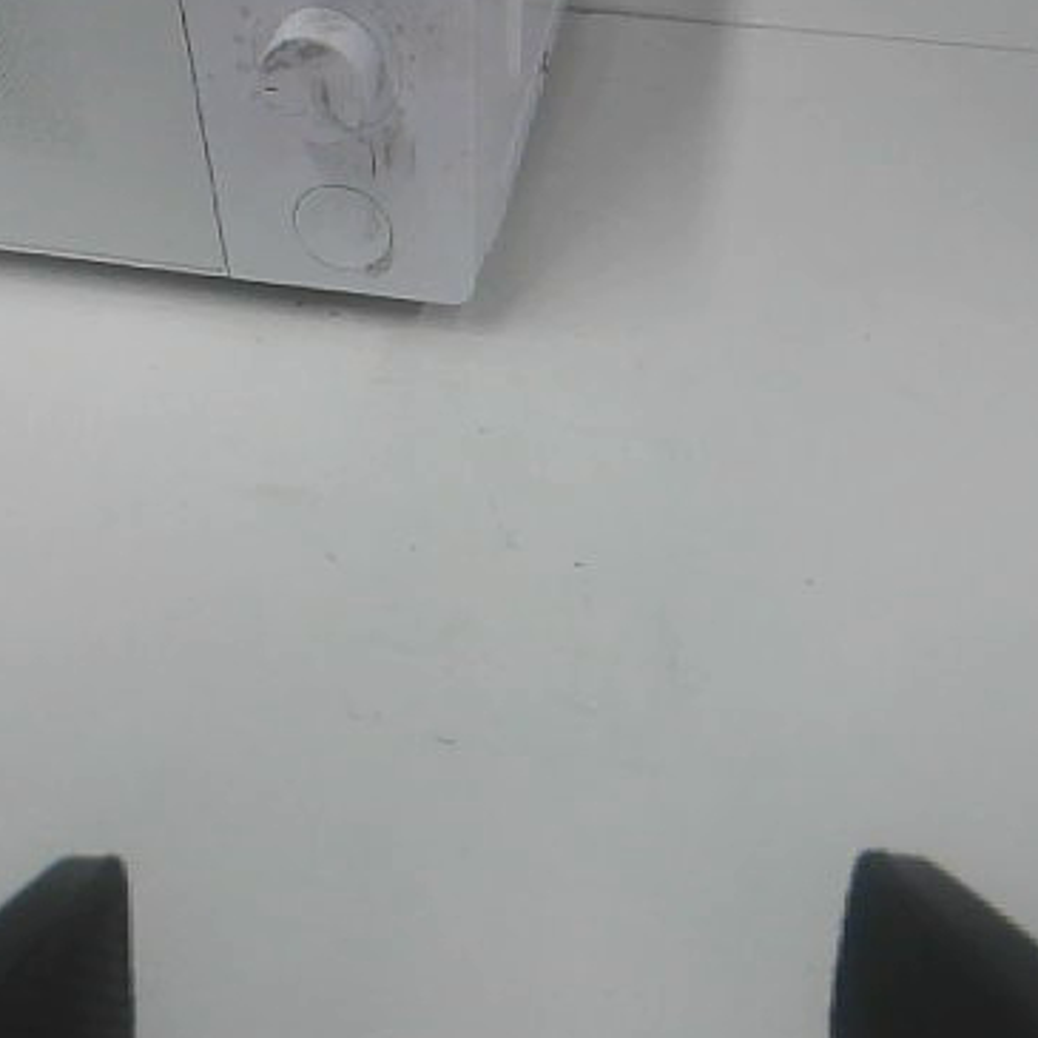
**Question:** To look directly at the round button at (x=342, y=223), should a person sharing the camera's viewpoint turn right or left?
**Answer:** Left

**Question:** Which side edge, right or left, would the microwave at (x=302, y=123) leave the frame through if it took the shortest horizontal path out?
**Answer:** Left

